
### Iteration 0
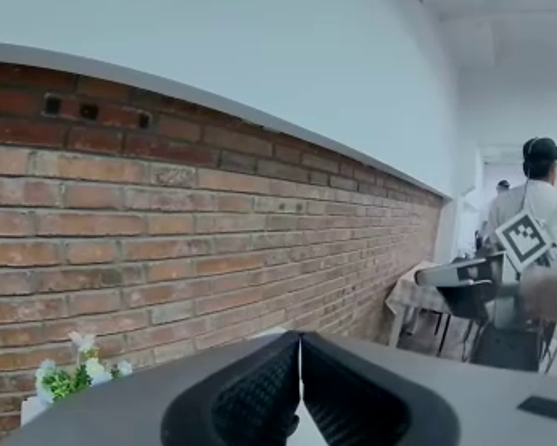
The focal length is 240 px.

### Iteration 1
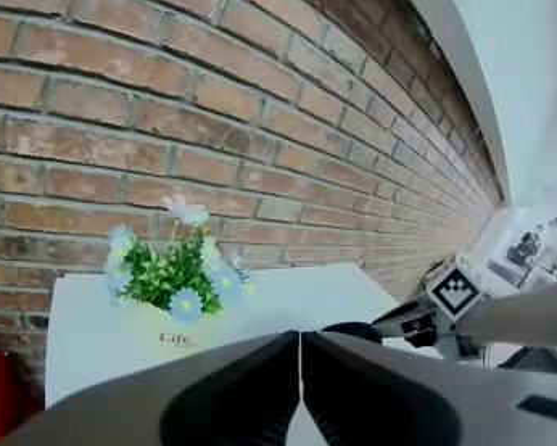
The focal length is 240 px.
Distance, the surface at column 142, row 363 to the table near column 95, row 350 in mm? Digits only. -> 65
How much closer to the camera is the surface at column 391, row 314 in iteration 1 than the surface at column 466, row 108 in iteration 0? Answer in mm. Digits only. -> 1848
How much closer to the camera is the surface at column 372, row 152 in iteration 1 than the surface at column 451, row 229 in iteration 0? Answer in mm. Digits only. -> 1835
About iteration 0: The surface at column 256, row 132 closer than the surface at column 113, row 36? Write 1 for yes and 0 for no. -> 0
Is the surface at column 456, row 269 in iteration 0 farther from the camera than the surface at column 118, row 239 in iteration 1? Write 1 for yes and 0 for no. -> 1
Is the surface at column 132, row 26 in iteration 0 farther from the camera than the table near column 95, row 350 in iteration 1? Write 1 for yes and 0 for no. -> 1
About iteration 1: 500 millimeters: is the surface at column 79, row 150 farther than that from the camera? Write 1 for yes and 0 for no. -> 0
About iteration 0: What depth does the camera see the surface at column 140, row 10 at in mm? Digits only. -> 316
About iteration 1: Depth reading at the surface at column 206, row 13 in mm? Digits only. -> 268
